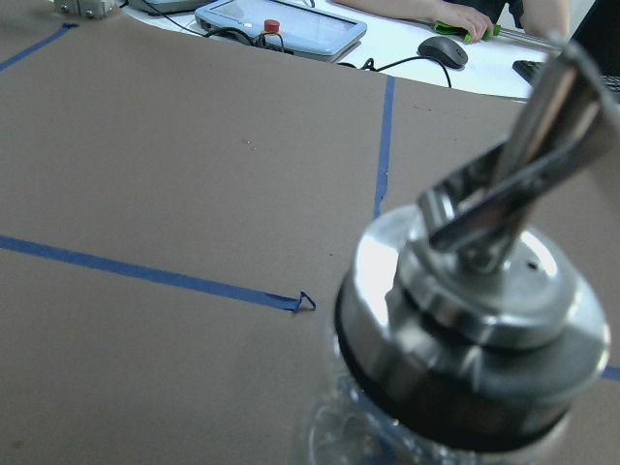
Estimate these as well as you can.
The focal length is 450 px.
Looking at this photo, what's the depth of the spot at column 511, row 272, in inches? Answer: about 5.7 inches
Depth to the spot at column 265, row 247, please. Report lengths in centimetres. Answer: about 32.1 centimetres
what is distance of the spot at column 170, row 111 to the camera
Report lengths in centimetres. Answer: about 43.8 centimetres
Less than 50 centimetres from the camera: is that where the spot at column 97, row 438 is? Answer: yes
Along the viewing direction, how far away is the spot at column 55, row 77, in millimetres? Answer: about 454 millimetres
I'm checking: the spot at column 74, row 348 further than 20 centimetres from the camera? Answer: yes
